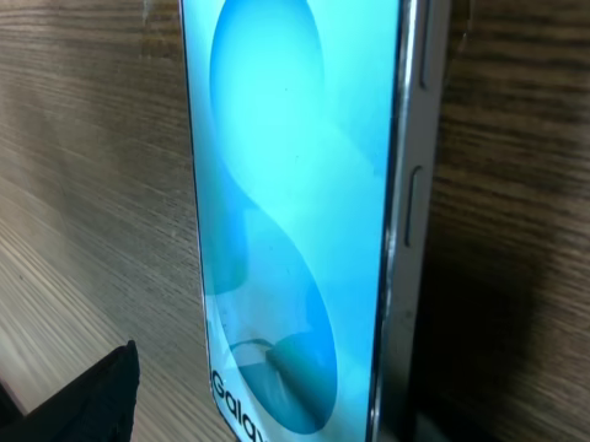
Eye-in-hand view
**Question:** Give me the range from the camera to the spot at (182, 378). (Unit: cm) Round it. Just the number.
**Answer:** 15

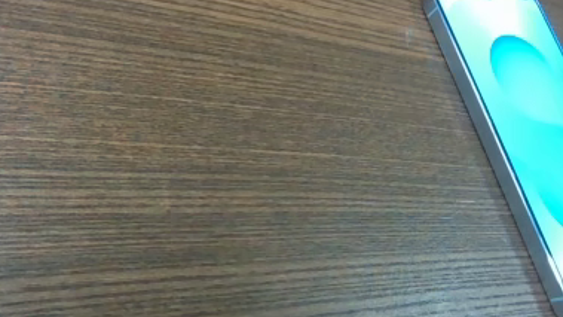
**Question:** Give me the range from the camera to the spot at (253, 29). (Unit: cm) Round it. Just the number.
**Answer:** 17

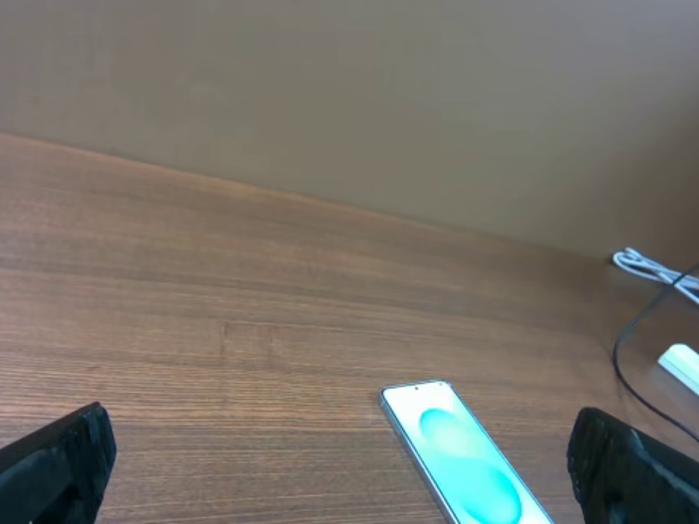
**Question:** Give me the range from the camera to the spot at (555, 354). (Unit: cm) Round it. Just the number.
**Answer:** 51

